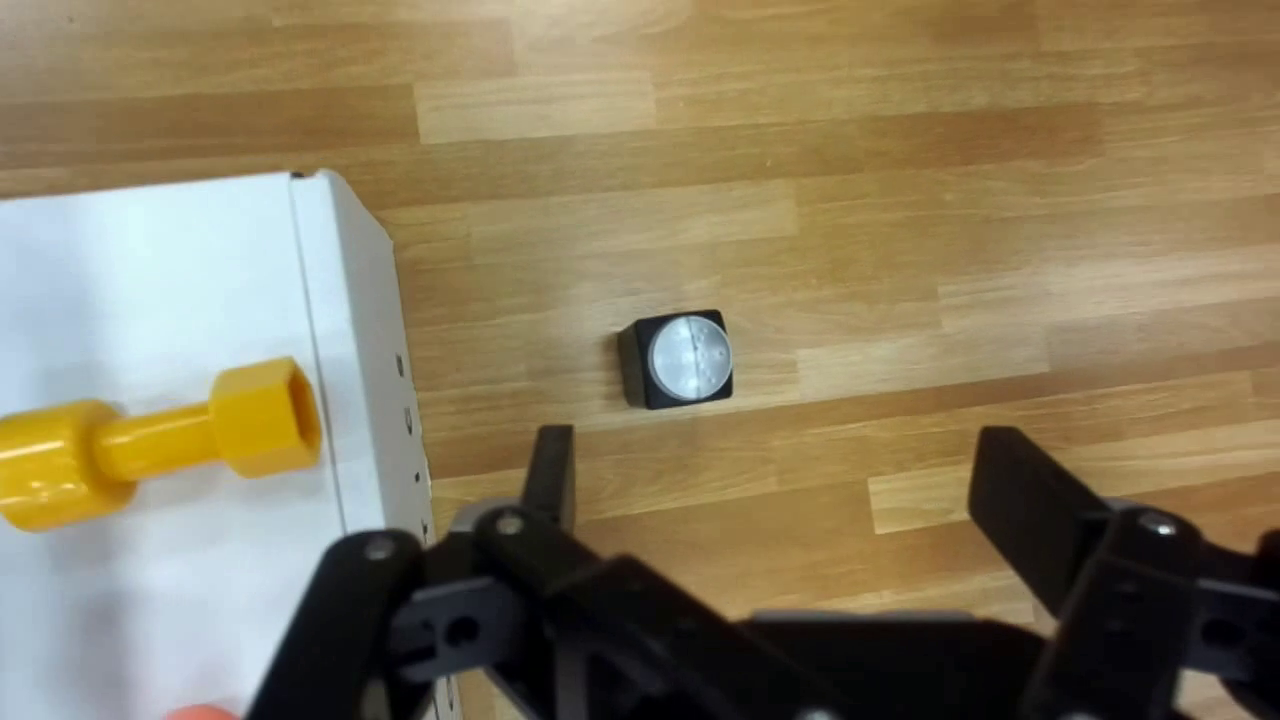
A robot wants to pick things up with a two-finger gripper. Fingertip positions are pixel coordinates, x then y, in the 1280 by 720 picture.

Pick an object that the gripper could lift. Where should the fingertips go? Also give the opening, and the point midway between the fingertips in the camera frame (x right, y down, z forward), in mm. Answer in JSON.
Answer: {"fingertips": [[602, 366], [739, 353]], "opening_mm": 58, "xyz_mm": [13, -2, 304]}

